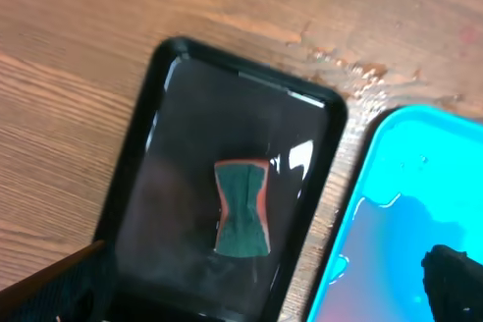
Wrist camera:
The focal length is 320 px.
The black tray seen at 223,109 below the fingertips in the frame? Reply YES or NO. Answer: NO.
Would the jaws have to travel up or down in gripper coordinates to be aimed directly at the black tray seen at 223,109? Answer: Down.
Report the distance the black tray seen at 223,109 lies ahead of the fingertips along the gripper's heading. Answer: 23.6 centimetres.
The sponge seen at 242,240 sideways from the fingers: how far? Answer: Left 2.7 centimetres.
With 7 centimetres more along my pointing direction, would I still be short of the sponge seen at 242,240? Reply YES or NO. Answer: YES.
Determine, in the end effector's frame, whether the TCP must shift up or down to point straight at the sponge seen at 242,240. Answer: Down.
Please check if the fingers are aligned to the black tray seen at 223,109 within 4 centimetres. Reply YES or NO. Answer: NO.
